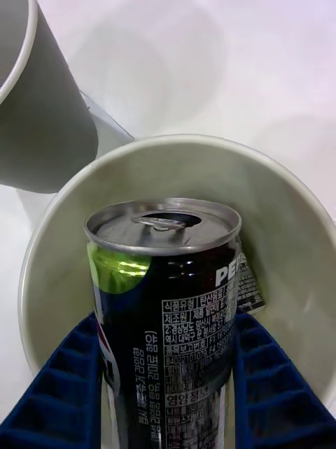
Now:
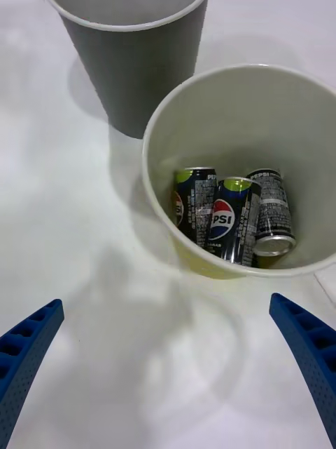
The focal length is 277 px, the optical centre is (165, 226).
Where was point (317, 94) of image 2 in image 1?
[229, 156]
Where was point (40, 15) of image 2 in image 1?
out of view
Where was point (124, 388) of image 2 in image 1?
out of view
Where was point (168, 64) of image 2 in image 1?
[34, 135]
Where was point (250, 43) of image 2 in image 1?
[143, 14]
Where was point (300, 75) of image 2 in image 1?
[198, 142]
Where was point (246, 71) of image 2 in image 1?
[125, 156]
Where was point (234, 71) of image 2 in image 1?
[108, 163]
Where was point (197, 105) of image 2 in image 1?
[83, 209]
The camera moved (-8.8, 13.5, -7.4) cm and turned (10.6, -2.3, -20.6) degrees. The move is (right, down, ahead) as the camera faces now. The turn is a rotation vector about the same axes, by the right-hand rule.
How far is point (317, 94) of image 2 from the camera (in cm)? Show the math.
Same point in image 1: (229, 156)
Lens distortion: small
Corrected for the turn = (229, 156) rotated by (-10.6, 2.3, 20.6) degrees = (251, 236)
Parallax in y = 236 − 94 = 142 px
Pixels from centre = 236 − 226 = 10 px
Depth = (focal length × move down − pixels from centre × move ahead) / parallax = (277 × 13.5 − 10 × (-7.4)) / 142 = (3739.5 − (-74)) / 142 = 3813.5 / 142 = 26.9 cm
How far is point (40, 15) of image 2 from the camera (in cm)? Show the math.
Same point in image 1: out of view, so can't triangulate
Estimated depth ≈ 60.9 cm
